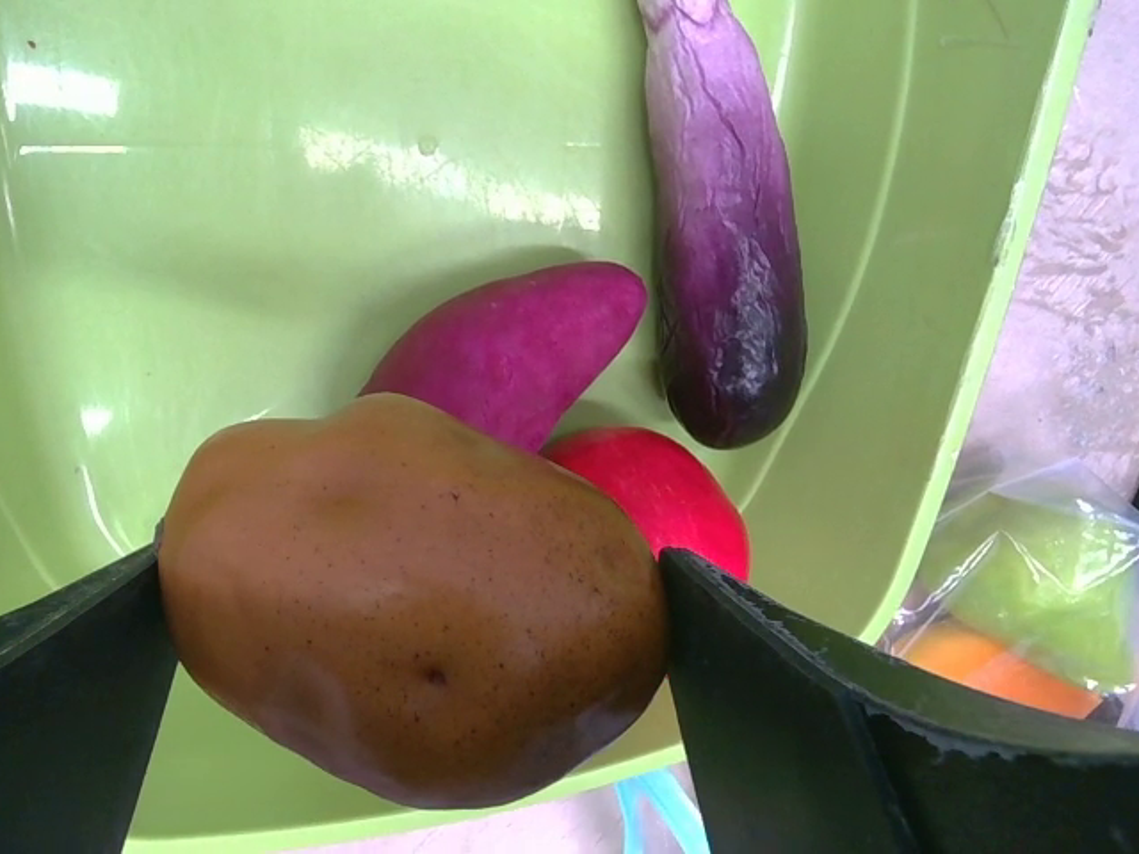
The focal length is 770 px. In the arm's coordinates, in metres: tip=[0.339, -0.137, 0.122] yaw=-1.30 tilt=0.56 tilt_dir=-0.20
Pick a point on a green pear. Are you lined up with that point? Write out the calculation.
Green pear: pixel (1029, 561)
Where the gripper would land: (422, 557)
Error right in the image ≈ 0.234 m
Error up in the image ≈ -0.064 m
Image right, in the arm's axes = (cos(yaw), sin(yaw)) = (cos(-1.30), sin(-1.30)) = (0.267, -0.964)
Image up, in the arm's axes = (-sin(yaw), cos(yaw)) = (0.964, 0.267)
Move = error right × image right + error up × image up = 0.234 × (0.267, -0.964) + (-0.064) × (0.964, 0.267) = (0.001, -0.243) m
New position = tip + move = (0.339, -0.137) + (0.001, -0.243) = (0.340, -0.380) m
Distance to move = √(0.001² + (-0.243)²) = 0.243 m
Lined up (within 0.02 m)? 0.243 ≥ 0.02, so no
